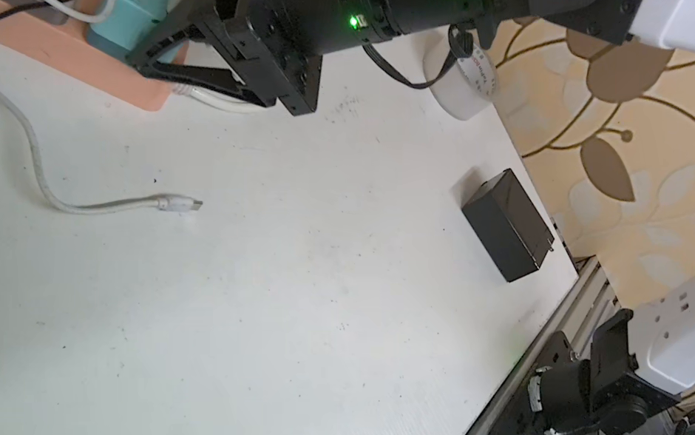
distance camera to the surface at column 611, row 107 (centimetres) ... 64.3
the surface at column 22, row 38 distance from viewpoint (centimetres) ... 33.4
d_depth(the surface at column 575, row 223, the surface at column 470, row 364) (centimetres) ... 26.2
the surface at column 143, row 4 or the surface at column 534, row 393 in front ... surface at column 143, row 4
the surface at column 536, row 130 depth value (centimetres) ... 72.6
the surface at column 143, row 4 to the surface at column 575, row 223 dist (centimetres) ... 63.0
